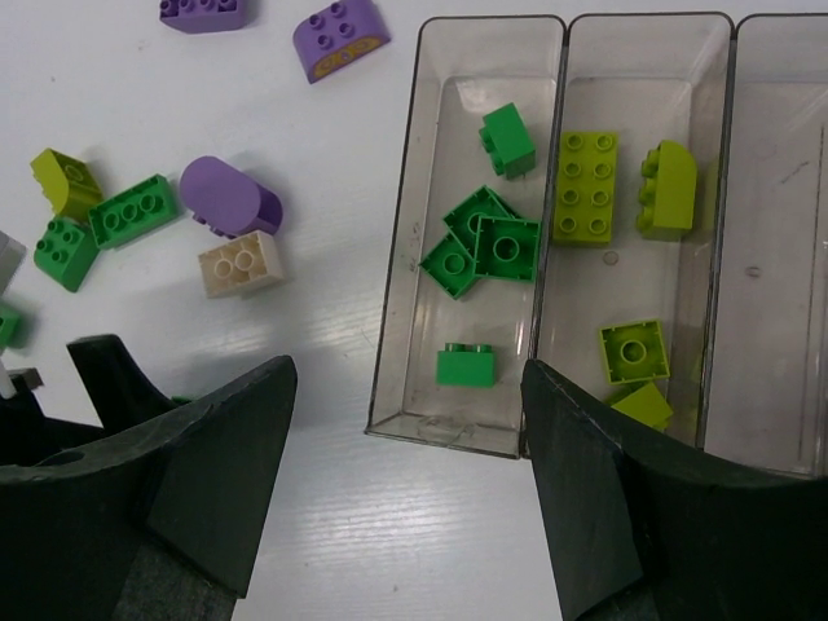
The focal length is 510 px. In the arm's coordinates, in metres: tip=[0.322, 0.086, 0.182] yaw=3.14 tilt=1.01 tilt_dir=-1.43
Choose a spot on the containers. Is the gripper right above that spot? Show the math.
Containers: at (395, 324)
Where the gripper would land: (474, 368)
Gap right in the image ≈ -0.044 m
Gap up in the image ≈ 0.025 m
Image right, in the arm's axes = (cos(yaw), sin(yaw)) = (cos(3.14), sin(3.14)) = (-1.000, 0.002)
Image up, in the arm's axes = (-sin(yaw), cos(yaw)) = (-0.002, -1.000)
Move = gap right × image right + gap up × image up = -0.044 × (-1.000, 0.002) + 0.025 × (-0.002, -1.000) = (0.044, -0.025) m
Goal = tip + move = (0.322, 0.086) + (0.044, -0.025) = (0.366, 0.061) m
Distance to move = √(0.044² + (-0.025)²) = 0.051 m
Lined up (within 0.02 m)? 0.051 ≥ 0.02, so no
